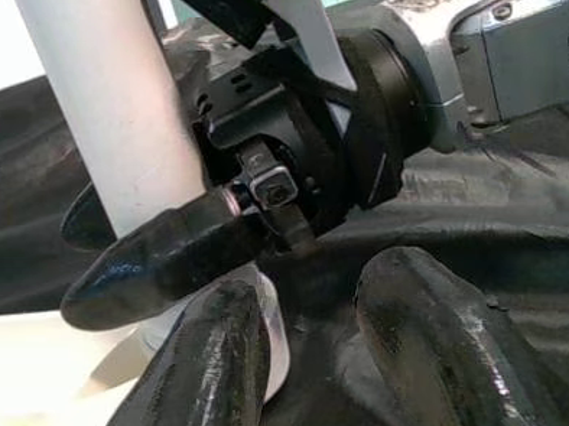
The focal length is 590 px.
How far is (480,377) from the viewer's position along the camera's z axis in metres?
0.065

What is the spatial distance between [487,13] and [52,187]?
11.63 inches

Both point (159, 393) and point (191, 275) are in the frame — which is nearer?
point (159, 393)

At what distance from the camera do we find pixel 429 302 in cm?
7.8

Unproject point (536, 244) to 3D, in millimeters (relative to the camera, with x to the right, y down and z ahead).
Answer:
(108, 14, 255)

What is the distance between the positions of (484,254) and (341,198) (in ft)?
0.330

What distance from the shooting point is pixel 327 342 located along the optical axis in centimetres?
23.6

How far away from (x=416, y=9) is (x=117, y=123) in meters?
0.101

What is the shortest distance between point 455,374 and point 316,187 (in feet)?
0.385

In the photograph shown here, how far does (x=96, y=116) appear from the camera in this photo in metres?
0.181

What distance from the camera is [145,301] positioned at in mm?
175

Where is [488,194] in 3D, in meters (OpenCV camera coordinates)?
(0.099, -0.009, 0.287)

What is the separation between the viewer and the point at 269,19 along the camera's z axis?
6.51 inches

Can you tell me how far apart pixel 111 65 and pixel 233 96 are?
3.8 centimetres

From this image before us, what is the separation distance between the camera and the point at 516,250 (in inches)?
10.07

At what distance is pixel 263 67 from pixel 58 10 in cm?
6.2

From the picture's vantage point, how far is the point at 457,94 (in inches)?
7.49

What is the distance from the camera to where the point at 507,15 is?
7.16 inches

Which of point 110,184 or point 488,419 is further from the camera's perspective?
point 110,184

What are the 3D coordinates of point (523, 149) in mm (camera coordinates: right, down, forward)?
(125, -33, 312)

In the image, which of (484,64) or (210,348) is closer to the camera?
(210,348)
